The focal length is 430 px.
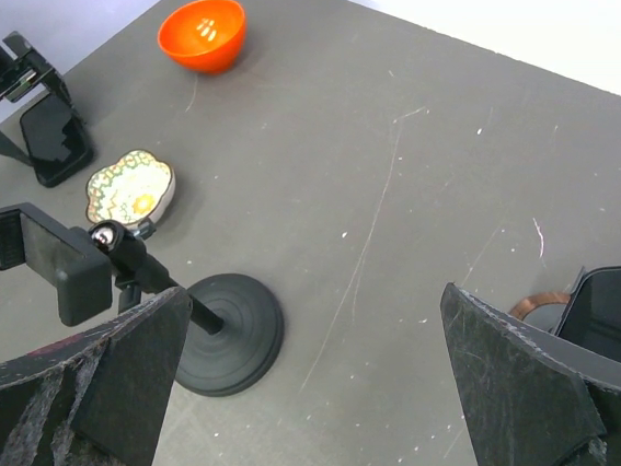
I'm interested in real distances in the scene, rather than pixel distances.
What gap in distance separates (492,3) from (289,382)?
1.597ft

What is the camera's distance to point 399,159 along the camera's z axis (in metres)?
0.455

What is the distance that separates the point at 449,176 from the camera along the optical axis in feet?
1.419

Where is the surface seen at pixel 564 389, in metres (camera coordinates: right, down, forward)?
(0.045, 0.028, 0.074)

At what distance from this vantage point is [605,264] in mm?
359

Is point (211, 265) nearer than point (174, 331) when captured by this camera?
No

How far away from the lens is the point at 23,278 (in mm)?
472

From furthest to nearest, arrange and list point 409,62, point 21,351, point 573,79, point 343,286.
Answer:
point 409,62, point 573,79, point 21,351, point 343,286

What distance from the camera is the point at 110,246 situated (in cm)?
24.7

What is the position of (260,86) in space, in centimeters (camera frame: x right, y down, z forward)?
(-6.4, -18.7, 55.2)

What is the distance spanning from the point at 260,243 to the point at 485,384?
342 millimetres

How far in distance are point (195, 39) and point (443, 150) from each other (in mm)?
361

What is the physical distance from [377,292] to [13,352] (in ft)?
1.187

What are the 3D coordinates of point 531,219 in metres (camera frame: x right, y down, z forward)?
(0.207, -0.013, 0.392)

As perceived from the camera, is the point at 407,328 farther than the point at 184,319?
Yes

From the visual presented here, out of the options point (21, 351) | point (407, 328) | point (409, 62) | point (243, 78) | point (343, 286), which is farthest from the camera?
point (243, 78)

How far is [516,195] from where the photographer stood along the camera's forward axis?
40.8cm

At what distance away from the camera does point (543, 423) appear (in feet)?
0.266

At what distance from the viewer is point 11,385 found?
0.070 m

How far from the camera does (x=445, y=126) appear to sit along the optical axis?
0.465m

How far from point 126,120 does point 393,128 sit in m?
0.346

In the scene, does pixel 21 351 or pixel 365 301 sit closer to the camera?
pixel 365 301

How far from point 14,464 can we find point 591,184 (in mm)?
464
